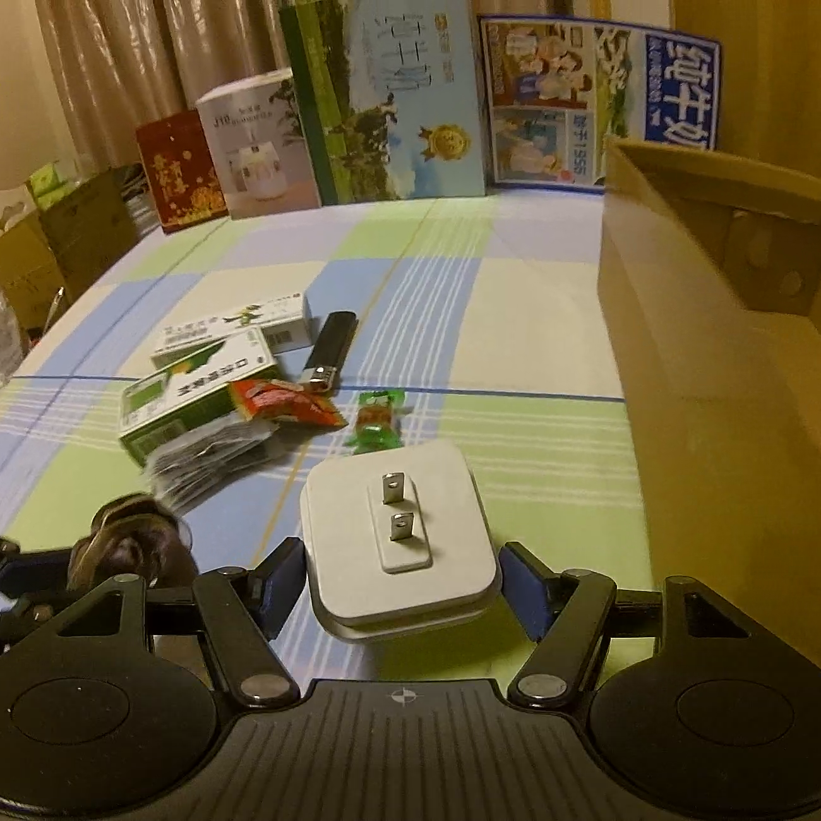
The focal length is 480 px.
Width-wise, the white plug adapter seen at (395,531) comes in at 2 inches.
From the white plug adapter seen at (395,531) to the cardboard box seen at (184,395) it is 8 inches.
